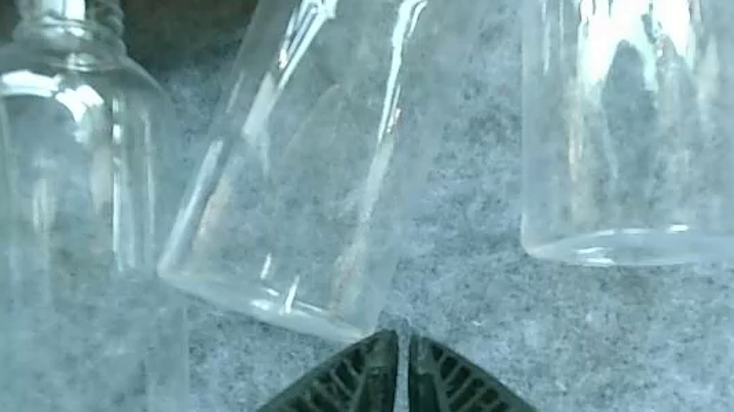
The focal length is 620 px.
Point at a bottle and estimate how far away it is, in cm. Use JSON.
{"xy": [338, 103], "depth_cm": 14.3}
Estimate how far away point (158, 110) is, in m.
0.15
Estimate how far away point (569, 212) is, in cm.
13.6
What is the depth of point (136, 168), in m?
0.15
